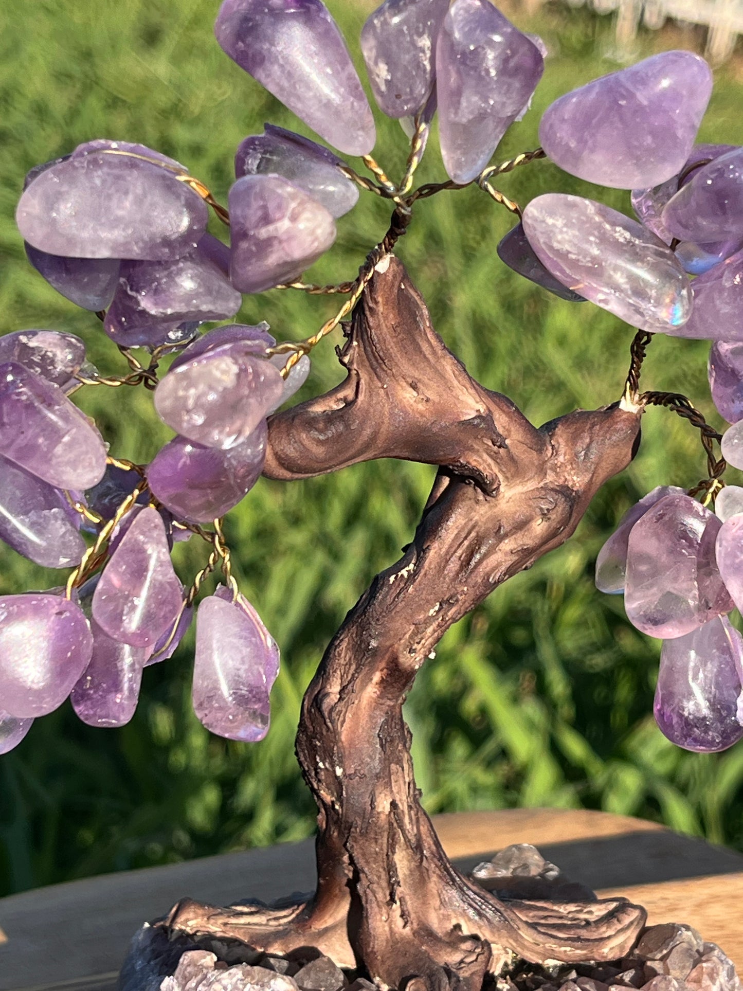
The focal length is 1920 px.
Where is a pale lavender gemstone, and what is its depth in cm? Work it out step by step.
Position in the image: (111, 209)
Edges: (18, 205), (206, 215)
Size in the image = √((206 − 18)² + (215 − 205)²) = 188 px
Physical size ≈ 2.4 cm
Distance = focal length × physical size ÷ size in the image = 1920 × 2.4 ÷ 188 = 24.5 cm
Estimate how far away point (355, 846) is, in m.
0.297
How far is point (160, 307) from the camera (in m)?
0.252
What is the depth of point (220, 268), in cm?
25.6
